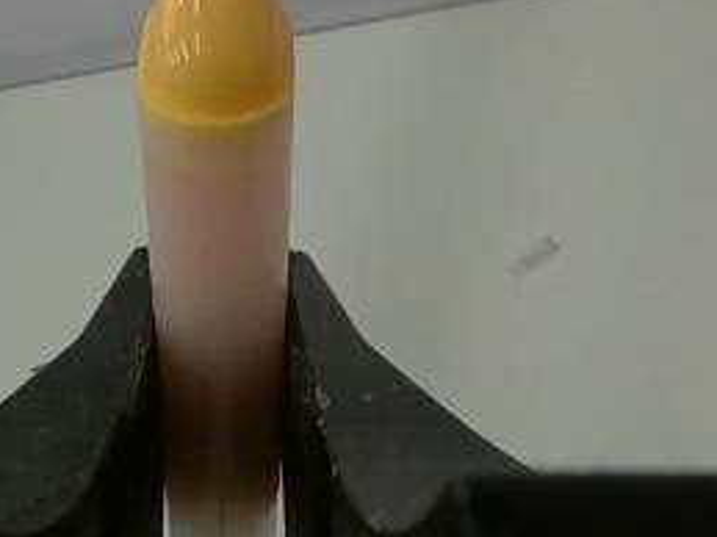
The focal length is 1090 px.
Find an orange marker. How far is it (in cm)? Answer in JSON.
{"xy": [217, 51], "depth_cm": 9.0}
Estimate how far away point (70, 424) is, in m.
0.088
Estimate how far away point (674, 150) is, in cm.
66.9
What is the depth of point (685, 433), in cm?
53.5
